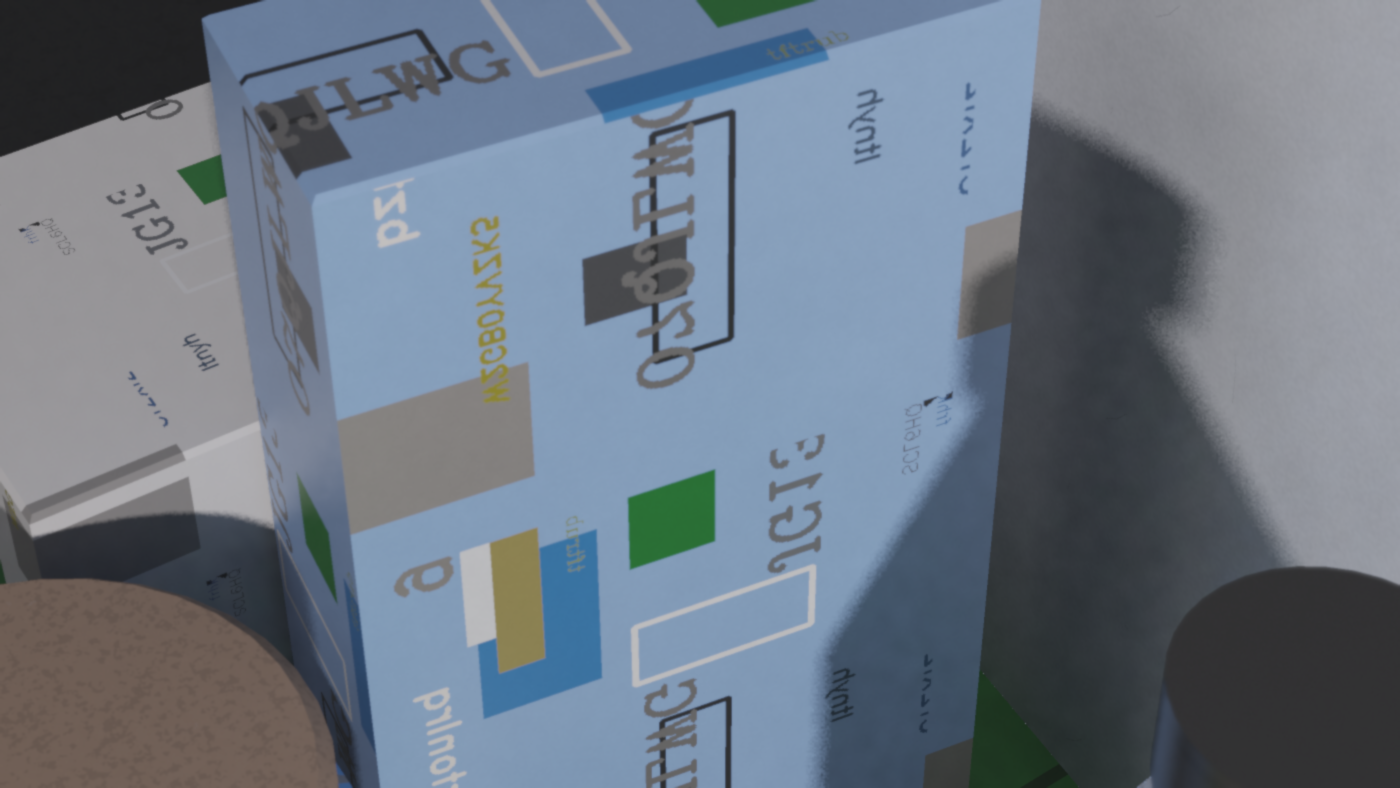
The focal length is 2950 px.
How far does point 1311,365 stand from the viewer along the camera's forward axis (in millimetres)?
376

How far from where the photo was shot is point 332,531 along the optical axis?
0.35 m

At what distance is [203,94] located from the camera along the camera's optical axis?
0.43 meters

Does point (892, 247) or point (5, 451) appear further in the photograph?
point (5, 451)

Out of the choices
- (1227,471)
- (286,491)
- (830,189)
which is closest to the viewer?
(830,189)

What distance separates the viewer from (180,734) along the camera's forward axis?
338 mm

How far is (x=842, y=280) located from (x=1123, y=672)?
0.12 meters

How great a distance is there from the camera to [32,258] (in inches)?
15.92

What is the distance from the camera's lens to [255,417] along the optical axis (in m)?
0.38

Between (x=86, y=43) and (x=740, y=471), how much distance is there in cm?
30.9

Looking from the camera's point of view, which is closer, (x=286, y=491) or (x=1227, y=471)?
(x=286, y=491)

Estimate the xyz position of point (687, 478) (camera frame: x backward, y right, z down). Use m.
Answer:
(-0.363, -0.002, 0.010)

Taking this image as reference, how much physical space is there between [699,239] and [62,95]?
31.3cm

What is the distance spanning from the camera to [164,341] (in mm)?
392

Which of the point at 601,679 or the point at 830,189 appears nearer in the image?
the point at 830,189

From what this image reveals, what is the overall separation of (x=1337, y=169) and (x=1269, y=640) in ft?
0.34

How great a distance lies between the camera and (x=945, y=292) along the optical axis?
36.2cm

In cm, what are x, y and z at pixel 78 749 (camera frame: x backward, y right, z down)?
(-33.6, -7.1, 4.0)

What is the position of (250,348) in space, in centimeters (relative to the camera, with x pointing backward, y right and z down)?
(-36.8, -5.6, -0.6)

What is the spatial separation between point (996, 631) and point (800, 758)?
0.281ft

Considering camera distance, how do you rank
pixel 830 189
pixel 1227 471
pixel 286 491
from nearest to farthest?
pixel 830 189 < pixel 286 491 < pixel 1227 471

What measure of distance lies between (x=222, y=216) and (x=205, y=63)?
223 millimetres

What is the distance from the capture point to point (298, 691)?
34.3 centimetres
